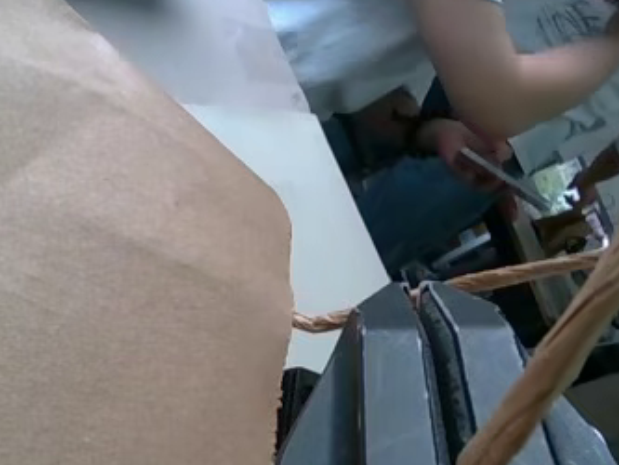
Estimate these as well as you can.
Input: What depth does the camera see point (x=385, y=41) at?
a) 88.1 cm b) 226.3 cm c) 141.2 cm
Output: a
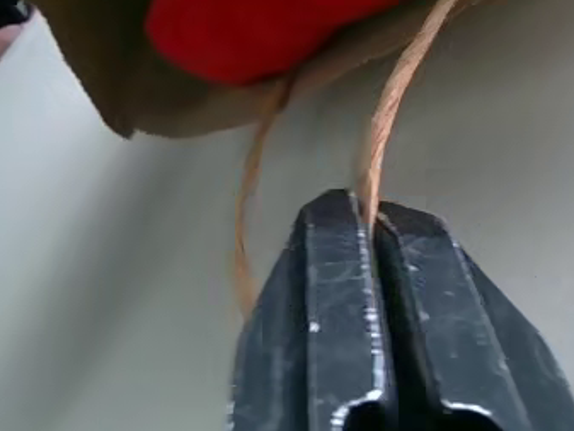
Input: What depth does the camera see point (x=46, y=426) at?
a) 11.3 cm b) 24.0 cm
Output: b
